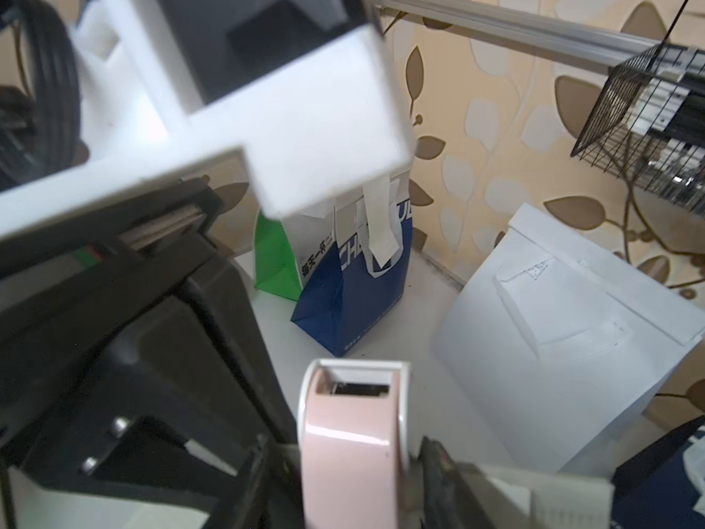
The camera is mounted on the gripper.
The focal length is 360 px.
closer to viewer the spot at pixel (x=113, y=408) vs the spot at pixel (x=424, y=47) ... the spot at pixel (x=113, y=408)
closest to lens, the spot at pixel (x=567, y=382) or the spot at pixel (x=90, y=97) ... the spot at pixel (x=90, y=97)
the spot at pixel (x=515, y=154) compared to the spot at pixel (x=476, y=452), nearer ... the spot at pixel (x=476, y=452)
